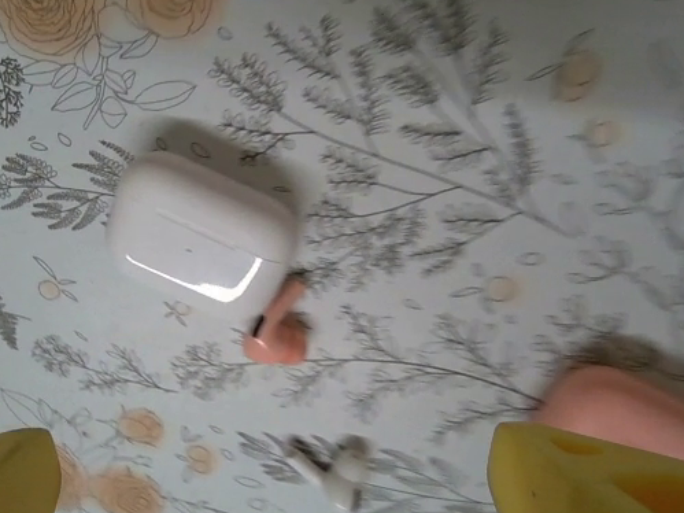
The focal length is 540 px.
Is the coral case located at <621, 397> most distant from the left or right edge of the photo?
Left

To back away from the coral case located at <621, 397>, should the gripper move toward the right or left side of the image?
Left

